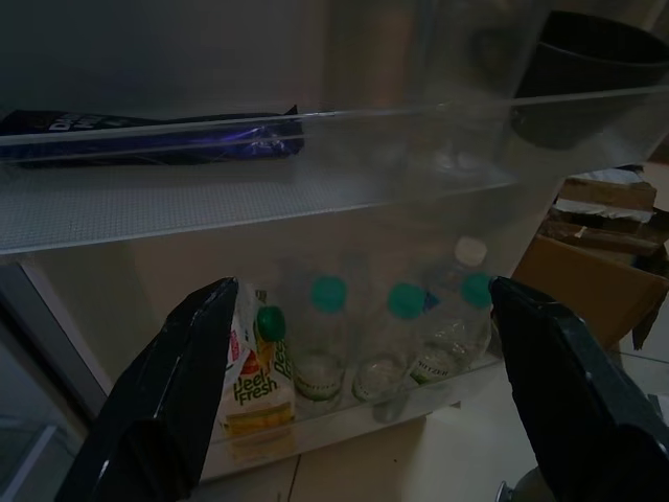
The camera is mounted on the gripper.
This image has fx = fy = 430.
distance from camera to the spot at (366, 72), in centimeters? 30.4 cm
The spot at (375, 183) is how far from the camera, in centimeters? 25.3 cm
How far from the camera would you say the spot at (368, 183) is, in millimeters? 253 mm
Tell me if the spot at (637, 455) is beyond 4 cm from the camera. yes
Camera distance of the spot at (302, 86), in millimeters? 302 mm
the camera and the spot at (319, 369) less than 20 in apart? yes
